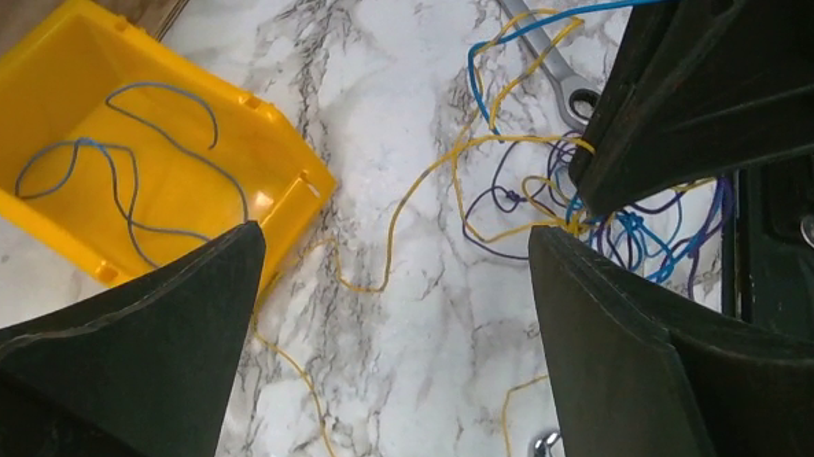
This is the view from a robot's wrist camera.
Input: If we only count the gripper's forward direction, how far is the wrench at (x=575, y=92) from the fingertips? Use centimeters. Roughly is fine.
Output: 23 centimeters
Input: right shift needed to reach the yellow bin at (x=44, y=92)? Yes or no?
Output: No
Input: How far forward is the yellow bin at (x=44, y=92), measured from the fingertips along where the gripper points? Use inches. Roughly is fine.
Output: 6 inches
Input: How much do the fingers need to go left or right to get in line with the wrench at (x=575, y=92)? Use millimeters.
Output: Right: 123 millimeters
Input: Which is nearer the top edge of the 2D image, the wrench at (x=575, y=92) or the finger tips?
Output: The wrench at (x=575, y=92)
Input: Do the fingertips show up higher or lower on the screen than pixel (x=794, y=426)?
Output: Higher
